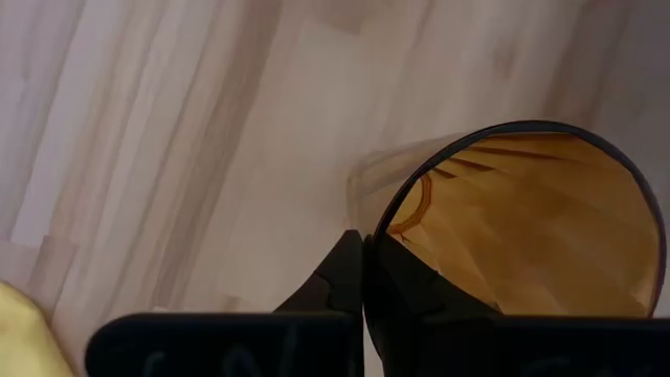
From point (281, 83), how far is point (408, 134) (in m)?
0.119

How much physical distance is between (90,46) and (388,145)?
0.255 meters

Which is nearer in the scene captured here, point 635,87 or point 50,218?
point 50,218

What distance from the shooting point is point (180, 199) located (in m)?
0.280

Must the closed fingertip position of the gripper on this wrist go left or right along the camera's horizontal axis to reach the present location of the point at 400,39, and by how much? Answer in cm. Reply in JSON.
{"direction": "right", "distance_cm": 4.5}

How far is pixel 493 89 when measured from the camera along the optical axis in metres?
0.308

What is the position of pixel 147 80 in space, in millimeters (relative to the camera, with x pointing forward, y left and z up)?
(273, 155, 91)

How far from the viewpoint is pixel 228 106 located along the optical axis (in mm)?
281

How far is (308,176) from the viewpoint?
29.2cm

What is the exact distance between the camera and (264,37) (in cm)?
28.2

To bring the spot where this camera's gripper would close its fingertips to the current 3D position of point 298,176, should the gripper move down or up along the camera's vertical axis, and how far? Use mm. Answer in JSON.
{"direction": "up", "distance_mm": 32}

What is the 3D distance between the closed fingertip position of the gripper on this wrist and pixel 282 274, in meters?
0.200

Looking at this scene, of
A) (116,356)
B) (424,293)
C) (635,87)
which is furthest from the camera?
(635,87)

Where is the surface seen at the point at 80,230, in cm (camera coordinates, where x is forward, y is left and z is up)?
(27.2, 20.9, -3.1)

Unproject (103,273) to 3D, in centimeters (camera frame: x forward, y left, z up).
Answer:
(27.5, 19.2, -6.7)

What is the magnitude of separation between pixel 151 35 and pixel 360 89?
0.176 metres

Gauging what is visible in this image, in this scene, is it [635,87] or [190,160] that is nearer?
[190,160]

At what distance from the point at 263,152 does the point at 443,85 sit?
6.70 inches

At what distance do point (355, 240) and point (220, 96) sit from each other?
0.229m

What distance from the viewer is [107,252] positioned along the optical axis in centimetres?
27.5

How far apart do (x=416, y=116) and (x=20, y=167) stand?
32.5 cm

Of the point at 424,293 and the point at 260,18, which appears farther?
the point at 260,18

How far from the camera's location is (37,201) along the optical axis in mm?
267

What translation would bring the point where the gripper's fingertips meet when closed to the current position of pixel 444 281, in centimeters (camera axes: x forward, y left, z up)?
(-3.7, -1.3, 0.0)

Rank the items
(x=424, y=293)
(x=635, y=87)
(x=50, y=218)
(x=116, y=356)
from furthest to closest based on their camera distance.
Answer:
(x=635, y=87), (x=50, y=218), (x=424, y=293), (x=116, y=356)

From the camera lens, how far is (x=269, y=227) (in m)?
0.290

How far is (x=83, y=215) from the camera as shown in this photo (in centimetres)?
27.1
